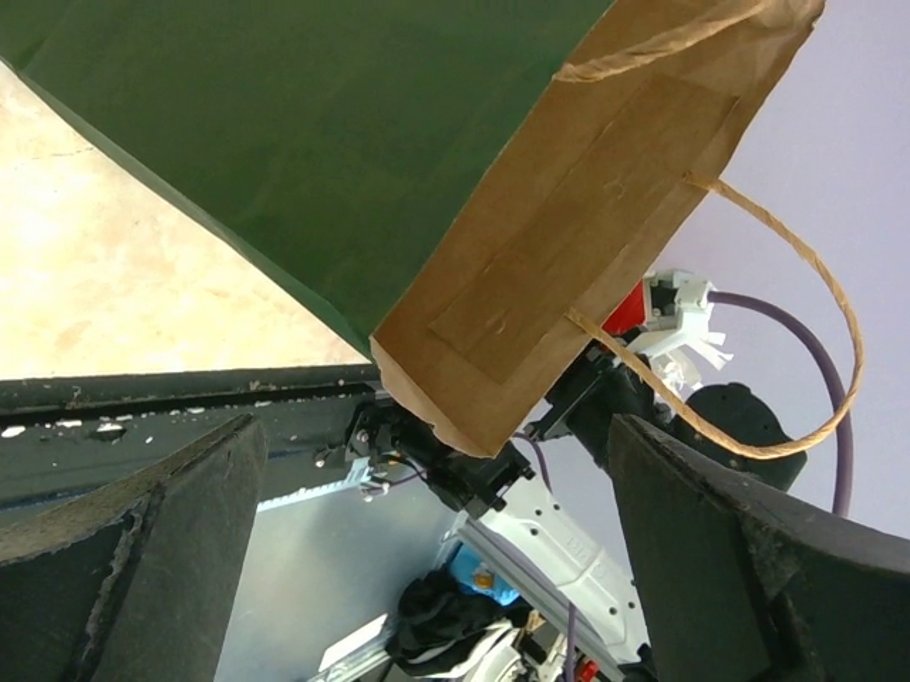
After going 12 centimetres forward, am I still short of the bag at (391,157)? No.
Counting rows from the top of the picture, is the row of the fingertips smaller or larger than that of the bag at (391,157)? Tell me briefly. The row number is larger for the fingertips.
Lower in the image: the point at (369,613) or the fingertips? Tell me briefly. In the image, the point at (369,613) appears lower than the fingertips.
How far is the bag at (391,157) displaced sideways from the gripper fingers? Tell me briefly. From here, 1 centimetre left.
